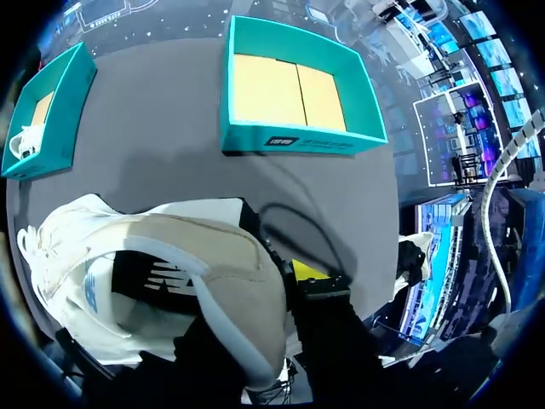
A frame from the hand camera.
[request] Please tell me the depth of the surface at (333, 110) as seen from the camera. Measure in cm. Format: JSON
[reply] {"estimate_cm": 47.5}
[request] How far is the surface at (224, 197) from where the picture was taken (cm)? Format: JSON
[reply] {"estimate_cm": 36.0}
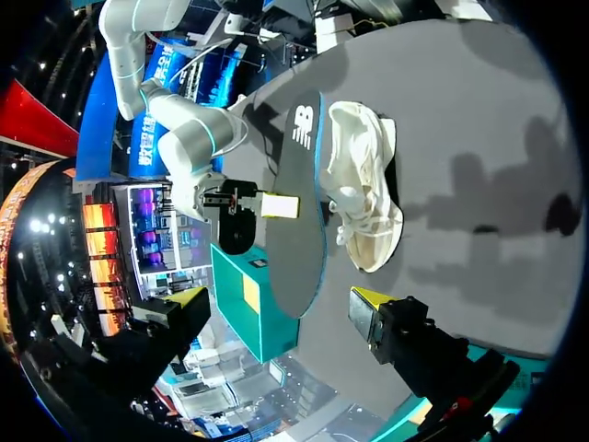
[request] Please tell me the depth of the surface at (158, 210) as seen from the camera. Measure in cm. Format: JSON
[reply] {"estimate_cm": 498.0}
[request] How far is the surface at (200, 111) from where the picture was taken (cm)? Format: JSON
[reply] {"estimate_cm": 35.3}
